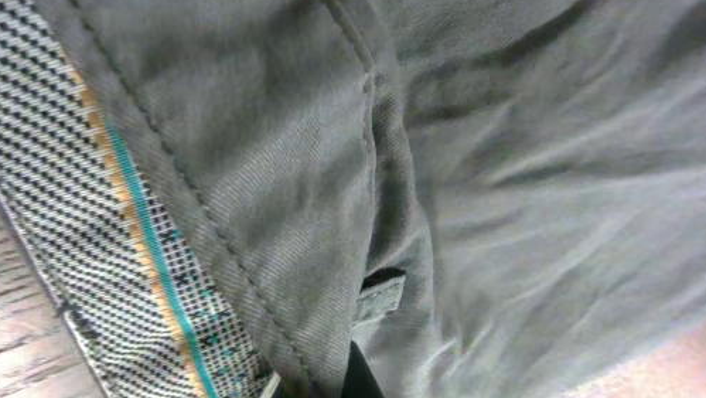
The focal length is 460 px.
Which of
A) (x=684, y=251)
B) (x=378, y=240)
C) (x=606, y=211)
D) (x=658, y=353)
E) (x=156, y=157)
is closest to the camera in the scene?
(x=156, y=157)

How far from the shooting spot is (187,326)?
0.103 meters

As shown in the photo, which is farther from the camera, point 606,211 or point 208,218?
point 606,211

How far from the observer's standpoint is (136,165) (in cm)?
8.1

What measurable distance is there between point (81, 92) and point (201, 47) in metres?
0.022

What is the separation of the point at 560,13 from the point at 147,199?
11.1cm

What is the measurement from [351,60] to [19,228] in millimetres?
70

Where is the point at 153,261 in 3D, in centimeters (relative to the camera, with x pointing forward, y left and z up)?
(9.2, 4.1, -1.3)

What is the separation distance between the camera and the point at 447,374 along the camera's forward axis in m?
0.168

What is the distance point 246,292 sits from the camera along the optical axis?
8.9cm

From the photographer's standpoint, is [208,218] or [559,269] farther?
[559,269]

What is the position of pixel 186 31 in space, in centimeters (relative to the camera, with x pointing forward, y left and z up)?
(7.9, 2.9, 2.9)

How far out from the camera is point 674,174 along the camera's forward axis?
0.174 m

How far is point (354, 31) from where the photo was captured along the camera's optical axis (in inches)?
3.77

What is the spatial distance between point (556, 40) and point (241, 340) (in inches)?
4.48

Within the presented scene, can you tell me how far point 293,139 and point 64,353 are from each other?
66 millimetres

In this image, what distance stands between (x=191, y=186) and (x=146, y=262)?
0.86 inches

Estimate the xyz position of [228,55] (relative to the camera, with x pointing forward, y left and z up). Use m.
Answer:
(0.084, 0.023, 0.026)

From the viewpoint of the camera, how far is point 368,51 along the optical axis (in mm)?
99

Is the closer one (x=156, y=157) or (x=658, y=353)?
(x=156, y=157)

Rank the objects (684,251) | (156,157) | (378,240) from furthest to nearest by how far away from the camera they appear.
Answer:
(684,251)
(378,240)
(156,157)

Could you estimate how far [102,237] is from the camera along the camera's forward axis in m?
0.085

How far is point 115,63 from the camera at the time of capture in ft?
0.241
